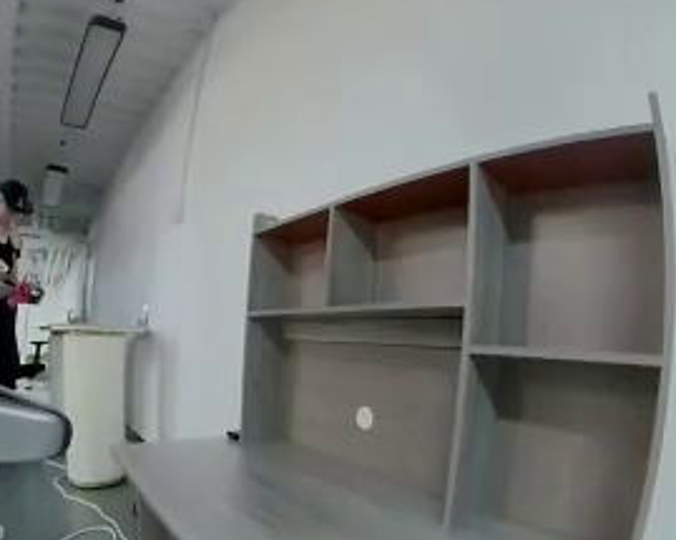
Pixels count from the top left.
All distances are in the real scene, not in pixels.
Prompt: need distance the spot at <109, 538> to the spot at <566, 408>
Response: 136.1 cm

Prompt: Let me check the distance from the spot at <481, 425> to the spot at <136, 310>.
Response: 228.1 cm

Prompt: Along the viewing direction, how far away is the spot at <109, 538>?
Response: 91.7 cm

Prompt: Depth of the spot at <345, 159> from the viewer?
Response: 99.0 cm

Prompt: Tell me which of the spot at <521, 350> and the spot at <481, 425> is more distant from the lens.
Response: The spot at <481, 425>

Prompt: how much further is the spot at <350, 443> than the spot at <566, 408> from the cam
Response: 29.5 cm

